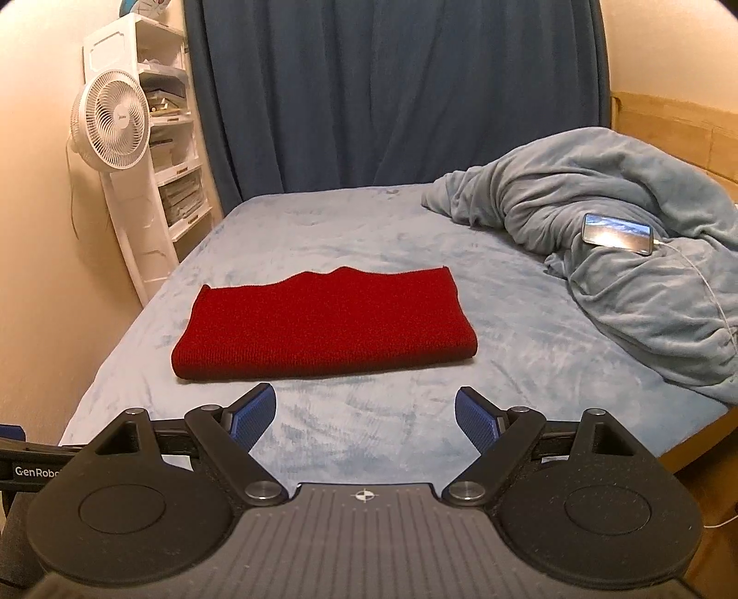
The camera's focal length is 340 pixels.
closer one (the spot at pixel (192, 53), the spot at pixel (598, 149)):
the spot at pixel (598, 149)
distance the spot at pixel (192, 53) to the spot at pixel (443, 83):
1186 mm
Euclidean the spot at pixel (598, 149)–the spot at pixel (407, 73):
989 mm
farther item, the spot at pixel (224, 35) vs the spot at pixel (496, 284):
the spot at pixel (224, 35)
